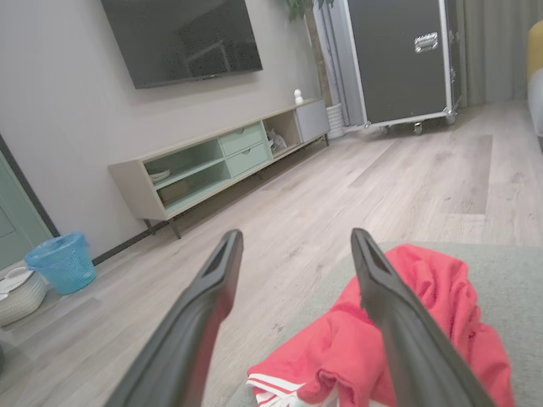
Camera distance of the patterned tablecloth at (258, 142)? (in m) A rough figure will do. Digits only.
Not in frame.
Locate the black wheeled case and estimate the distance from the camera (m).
(403, 57), 2.1 m
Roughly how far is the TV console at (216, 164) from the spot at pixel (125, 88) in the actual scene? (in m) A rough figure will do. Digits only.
0.7
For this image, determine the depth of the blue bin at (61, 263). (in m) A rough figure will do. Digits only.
1.4
